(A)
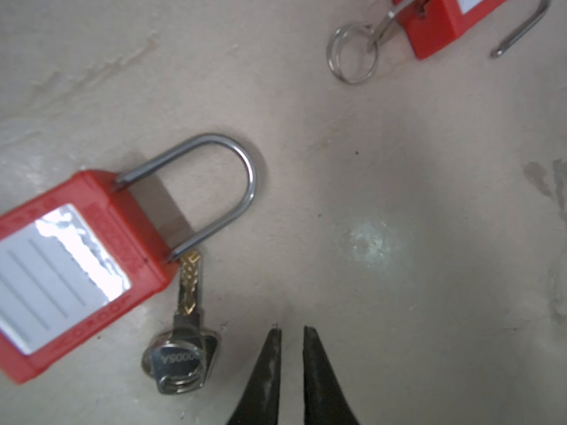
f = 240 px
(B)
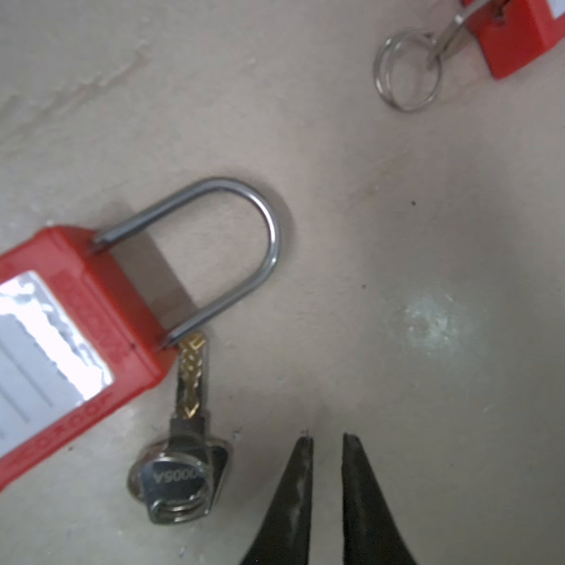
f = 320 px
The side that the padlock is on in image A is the left.
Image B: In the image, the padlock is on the left.
